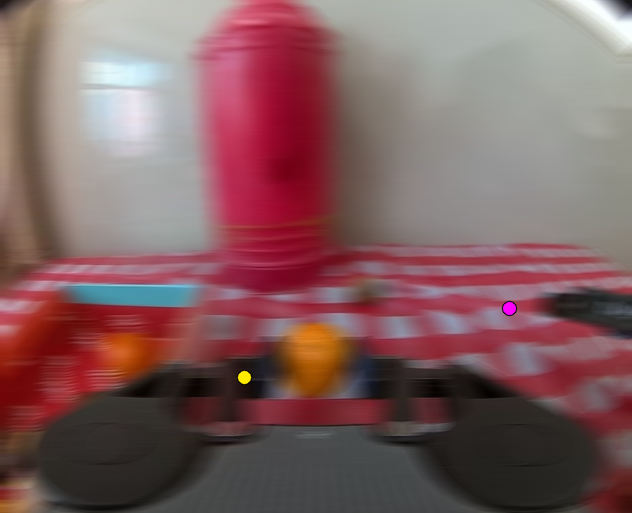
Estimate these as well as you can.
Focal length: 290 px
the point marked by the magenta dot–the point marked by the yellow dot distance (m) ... 0.29
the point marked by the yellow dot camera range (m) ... 0.10
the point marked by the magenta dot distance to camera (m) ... 0.27
